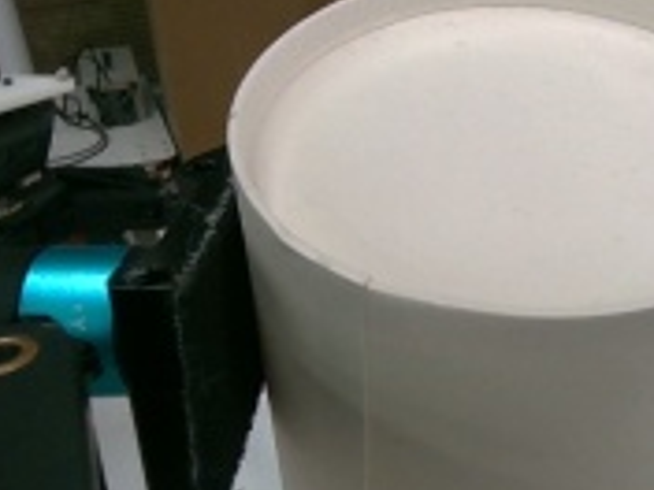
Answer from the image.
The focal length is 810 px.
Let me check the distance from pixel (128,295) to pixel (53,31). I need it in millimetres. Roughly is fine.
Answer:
2454
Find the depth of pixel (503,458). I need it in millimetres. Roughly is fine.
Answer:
74
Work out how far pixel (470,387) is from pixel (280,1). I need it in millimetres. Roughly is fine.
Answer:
1996
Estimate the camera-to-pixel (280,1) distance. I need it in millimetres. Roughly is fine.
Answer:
1970
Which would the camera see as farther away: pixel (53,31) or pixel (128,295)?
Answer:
pixel (53,31)
